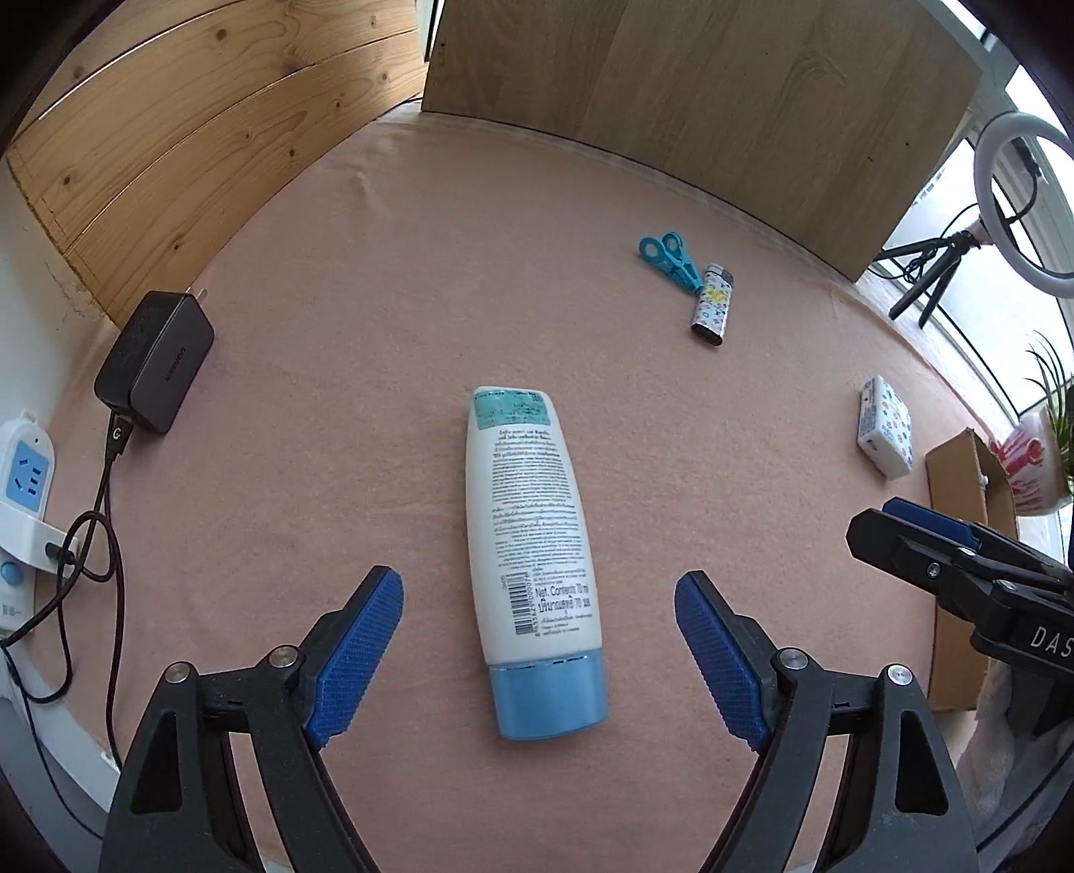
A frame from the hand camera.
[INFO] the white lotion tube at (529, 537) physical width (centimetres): 4.6
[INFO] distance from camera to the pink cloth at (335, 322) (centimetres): 20.2
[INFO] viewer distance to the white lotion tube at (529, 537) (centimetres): 15.1
